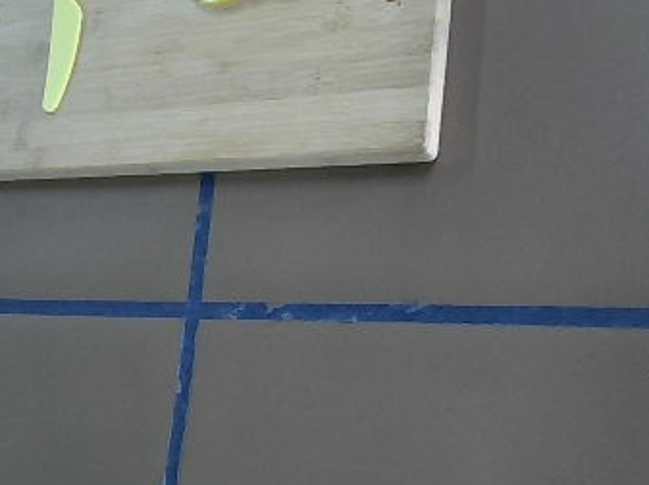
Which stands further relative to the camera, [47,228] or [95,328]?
[47,228]

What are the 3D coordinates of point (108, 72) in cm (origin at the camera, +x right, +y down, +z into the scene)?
(-13.6, -10.8, 56.6)

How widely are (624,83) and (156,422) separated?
1.014 ft

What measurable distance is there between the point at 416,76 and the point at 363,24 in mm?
48

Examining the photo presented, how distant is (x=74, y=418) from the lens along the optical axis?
527 millimetres

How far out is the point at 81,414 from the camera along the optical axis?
20.71 inches

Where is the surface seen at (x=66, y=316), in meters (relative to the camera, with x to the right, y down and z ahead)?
(-0.160, 0.046, 0.551)

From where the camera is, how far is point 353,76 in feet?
1.60

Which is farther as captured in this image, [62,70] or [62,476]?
[62,70]

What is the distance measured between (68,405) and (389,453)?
0.21m

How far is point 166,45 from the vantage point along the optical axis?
0.55 metres

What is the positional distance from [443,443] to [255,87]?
0.745ft

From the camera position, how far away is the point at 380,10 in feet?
1.61

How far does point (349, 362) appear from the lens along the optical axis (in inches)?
18.25

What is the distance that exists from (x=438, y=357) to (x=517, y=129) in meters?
0.12

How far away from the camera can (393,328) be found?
1.503ft

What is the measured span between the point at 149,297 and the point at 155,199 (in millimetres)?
62

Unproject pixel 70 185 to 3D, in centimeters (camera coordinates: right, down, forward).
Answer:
(-16.5, -3.7, 57.7)

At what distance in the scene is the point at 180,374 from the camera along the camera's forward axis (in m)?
0.51

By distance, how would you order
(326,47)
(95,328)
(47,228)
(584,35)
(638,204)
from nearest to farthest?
(638,204) < (584,35) < (326,47) < (95,328) < (47,228)

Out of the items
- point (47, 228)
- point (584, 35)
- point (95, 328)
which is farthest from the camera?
point (47, 228)

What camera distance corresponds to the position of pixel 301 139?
492 millimetres

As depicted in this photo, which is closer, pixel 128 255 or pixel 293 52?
pixel 293 52
